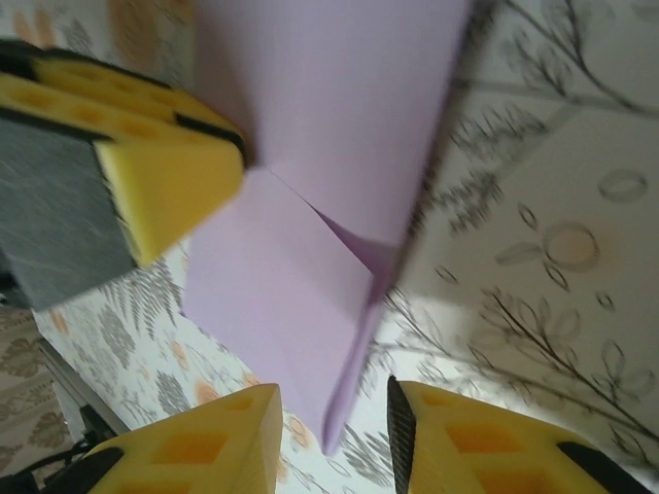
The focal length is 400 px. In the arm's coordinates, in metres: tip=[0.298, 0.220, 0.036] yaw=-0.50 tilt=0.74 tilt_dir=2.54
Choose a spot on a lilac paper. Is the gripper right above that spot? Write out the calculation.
Lilac paper: at (333, 86)
Where the gripper would land: (403, 346)
Offset right in the image ≈ -0.023 m
Offset up in the image ≈ 0.067 m
Image right, in the arm's axes = (cos(yaw), sin(yaw)) = (cos(-0.50), sin(-0.50)) = (0.878, -0.479)
Image up, in the arm's axes = (-sin(yaw), cos(yaw)) = (0.479, 0.878)
Move = offset right × image right + offset up × image up = -0.023 × (0.878, -0.479) + 0.067 × (0.479, 0.878) = (0.012, 0.070) m
Target = tip + move = (0.298, 0.220) + (0.012, 0.070) = (0.310, 0.290) m
Length of the move = √(0.012² + 0.070²) = 0.071 m
Lined up (within 0.02 m)? 0.071 ≥ 0.02, so no
